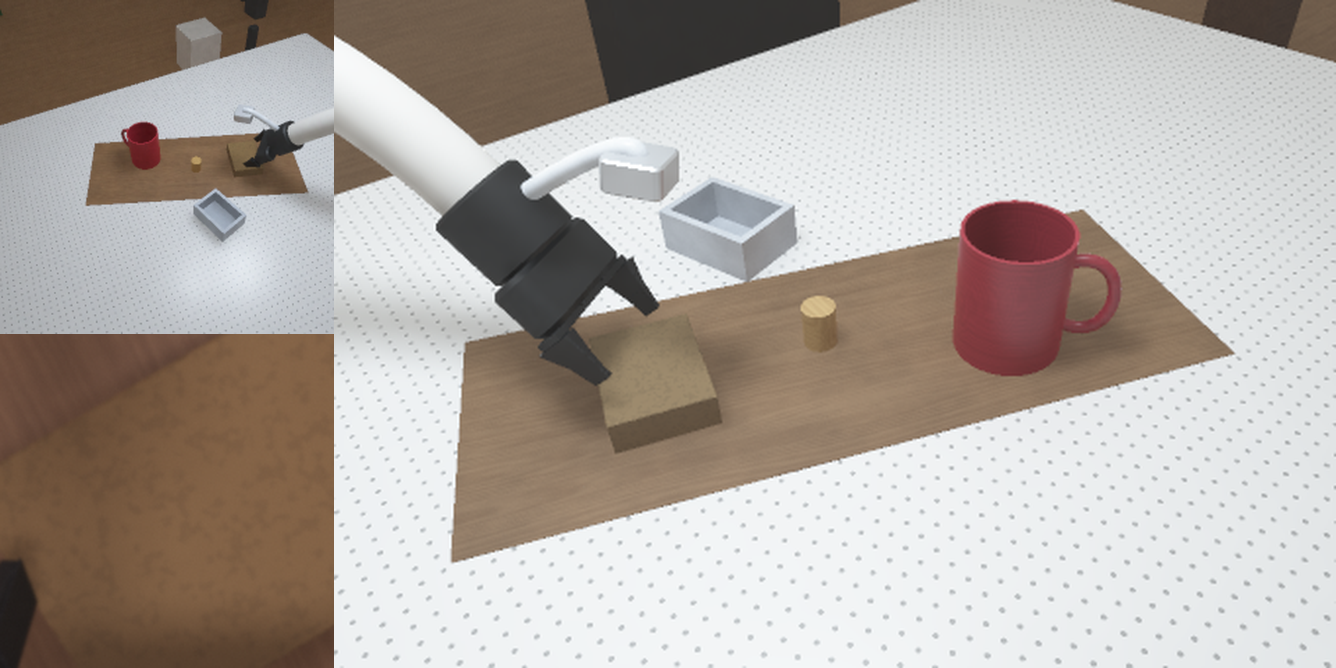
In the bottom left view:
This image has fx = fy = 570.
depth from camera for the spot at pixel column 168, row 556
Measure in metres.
0.144 metres
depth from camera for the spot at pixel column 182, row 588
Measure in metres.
0.145 metres
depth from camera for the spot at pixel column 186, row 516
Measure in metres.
0.143 metres
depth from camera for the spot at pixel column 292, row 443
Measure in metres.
0.142 metres
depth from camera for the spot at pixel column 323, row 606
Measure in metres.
0.145 metres
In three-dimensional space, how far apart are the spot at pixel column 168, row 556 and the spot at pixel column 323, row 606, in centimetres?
4.3 centimetres
